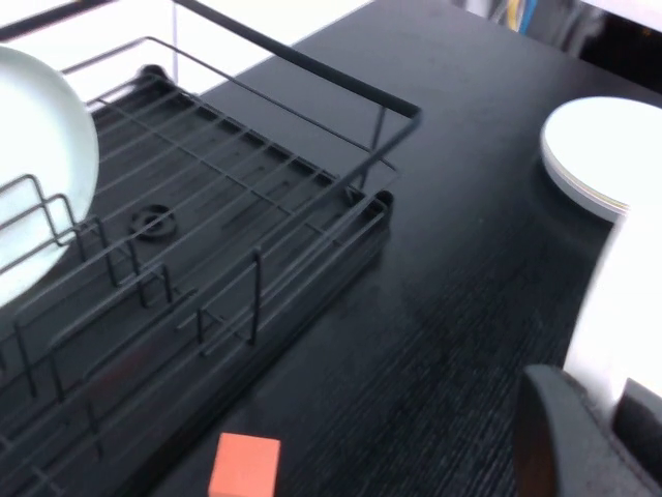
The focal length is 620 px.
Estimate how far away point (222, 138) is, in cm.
66.0
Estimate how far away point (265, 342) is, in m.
0.48
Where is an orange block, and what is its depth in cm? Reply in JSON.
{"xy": [245, 466], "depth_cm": 37.7}
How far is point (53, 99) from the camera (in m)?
0.44
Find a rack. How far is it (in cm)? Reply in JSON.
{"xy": [259, 207], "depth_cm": 58.8}
